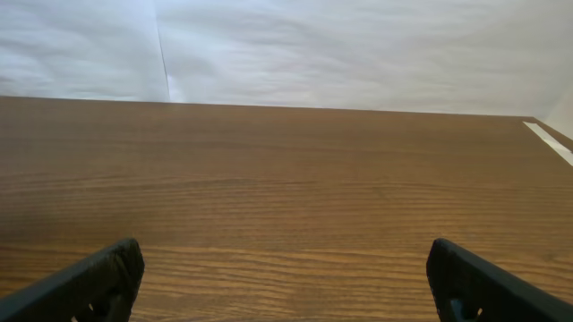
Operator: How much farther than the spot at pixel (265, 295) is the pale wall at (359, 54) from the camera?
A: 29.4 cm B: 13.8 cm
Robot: A
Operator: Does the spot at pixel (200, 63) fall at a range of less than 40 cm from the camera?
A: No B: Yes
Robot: A
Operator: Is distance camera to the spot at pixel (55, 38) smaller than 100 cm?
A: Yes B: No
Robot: A
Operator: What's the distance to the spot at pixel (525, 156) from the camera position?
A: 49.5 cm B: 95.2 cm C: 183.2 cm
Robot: A
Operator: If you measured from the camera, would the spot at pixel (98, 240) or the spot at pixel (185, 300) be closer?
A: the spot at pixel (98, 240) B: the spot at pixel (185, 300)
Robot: B
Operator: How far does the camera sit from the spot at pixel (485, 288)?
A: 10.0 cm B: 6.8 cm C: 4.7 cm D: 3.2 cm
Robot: B
